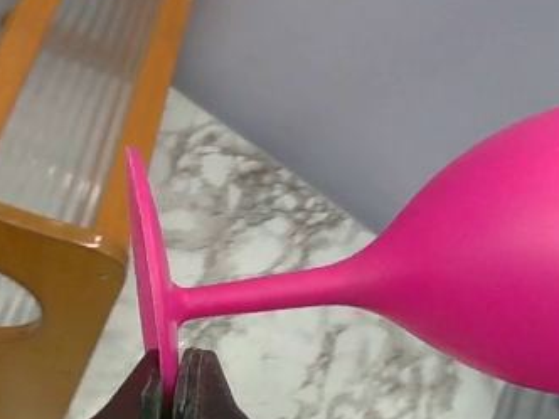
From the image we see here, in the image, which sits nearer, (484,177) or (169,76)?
(484,177)

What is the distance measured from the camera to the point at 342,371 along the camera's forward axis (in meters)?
0.71

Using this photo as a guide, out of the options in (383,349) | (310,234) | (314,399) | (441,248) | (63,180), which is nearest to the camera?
(441,248)

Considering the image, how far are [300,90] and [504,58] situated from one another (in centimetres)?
23.8

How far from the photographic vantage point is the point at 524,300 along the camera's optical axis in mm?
153

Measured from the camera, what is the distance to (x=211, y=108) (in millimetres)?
882

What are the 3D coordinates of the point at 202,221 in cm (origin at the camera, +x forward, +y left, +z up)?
(75.9, 8.9, -1.4)

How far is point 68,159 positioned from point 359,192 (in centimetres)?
56.4

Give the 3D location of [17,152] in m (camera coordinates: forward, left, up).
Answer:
(0.357, 0.145, 0.032)

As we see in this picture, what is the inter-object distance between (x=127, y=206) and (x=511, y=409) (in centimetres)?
59.6

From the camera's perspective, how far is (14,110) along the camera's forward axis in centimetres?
37.3

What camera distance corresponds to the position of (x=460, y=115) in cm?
77.4

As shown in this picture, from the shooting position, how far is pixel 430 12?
2.379 feet

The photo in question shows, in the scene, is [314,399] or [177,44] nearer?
[177,44]

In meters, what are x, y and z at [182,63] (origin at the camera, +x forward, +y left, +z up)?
(0.895, 0.131, 0.193)

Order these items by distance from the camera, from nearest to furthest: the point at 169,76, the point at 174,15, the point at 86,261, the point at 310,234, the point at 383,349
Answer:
the point at 86,261
the point at 169,76
the point at 174,15
the point at 383,349
the point at 310,234

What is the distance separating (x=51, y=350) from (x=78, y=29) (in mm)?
210

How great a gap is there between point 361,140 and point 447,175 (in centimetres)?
68.1

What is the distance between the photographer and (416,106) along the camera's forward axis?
31.12 inches

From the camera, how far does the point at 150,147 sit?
0.39 metres

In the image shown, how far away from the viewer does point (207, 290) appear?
0.15 metres

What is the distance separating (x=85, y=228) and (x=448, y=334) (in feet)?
0.69

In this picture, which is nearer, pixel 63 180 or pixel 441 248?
pixel 441 248
